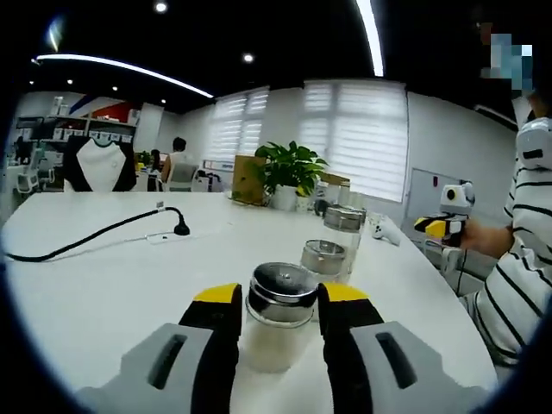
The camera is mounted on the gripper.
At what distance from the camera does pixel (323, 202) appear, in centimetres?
Approximately 96.2 centimetres
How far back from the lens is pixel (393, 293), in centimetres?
Approximately 23.7 centimetres
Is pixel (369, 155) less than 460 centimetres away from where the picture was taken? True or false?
True
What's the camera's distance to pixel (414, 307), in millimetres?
Approximately 189 millimetres
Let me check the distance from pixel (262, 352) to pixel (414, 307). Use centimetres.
Approximately 23.6 centimetres
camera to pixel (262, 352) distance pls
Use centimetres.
Approximately 11.1 centimetres
